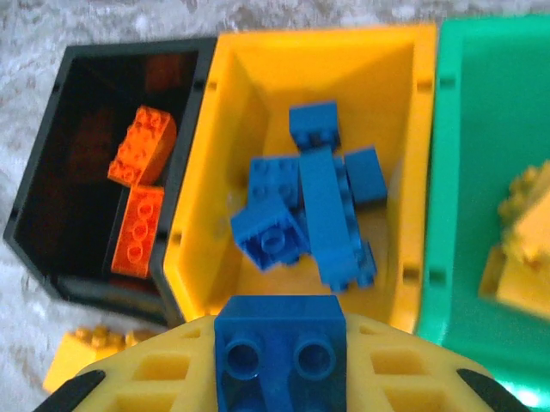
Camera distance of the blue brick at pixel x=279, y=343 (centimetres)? Approximately 7.4 centimetres.
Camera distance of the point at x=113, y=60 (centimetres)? Approximately 22.7 centimetres.
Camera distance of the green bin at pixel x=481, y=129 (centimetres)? Approximately 21.6 centimetres.
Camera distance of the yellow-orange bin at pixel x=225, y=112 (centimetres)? Approximately 19.6 centimetres.
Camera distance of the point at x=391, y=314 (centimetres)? Approximately 14.2 centimetres.
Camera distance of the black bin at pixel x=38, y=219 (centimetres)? Approximately 22.0 centimetres.
